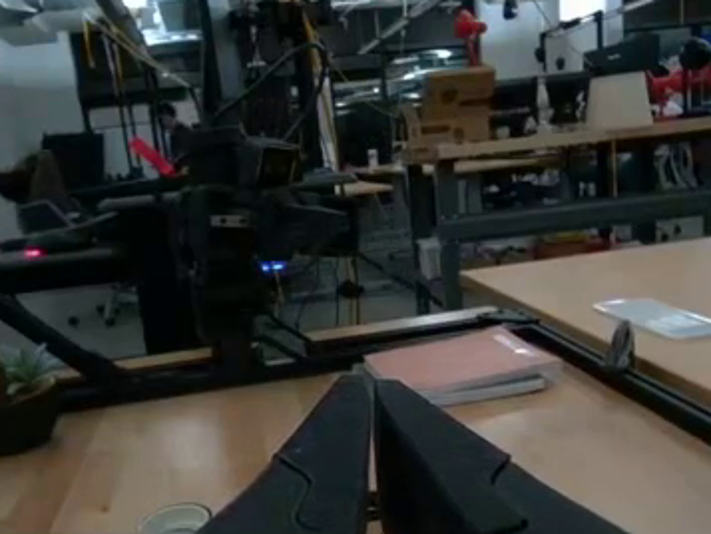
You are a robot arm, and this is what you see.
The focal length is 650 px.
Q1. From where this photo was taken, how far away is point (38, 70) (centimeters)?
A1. 507.0 cm from the camera.

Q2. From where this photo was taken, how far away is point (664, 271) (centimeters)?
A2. 105.9 cm from the camera.

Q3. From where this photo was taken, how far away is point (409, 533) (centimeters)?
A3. 8.1 cm from the camera.

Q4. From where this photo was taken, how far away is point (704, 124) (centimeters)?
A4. 263.9 cm from the camera.

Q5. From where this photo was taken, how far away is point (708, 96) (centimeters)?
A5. 384.9 cm from the camera.

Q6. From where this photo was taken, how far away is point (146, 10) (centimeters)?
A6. 515.9 cm from the camera.

